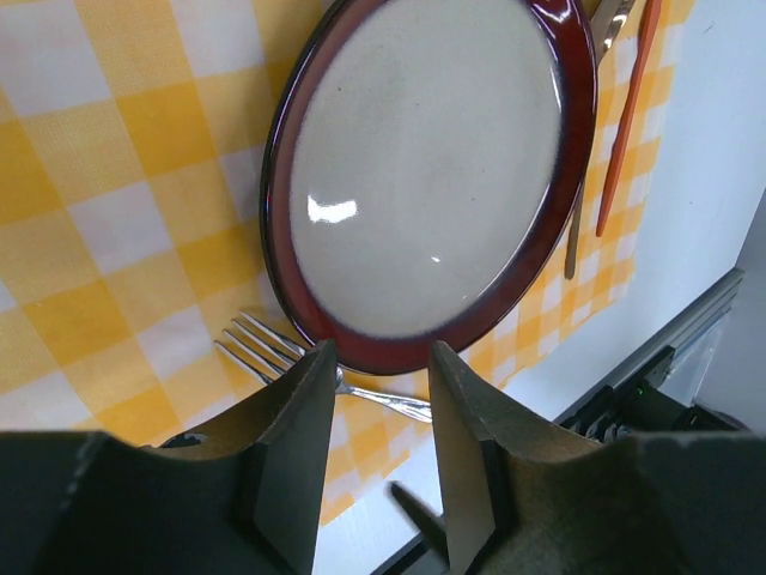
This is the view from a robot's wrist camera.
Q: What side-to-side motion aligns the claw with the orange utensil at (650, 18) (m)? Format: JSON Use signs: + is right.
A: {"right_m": 0.162}
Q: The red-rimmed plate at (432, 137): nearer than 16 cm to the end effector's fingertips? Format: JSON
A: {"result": true}
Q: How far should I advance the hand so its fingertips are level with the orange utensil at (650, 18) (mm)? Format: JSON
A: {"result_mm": 227}
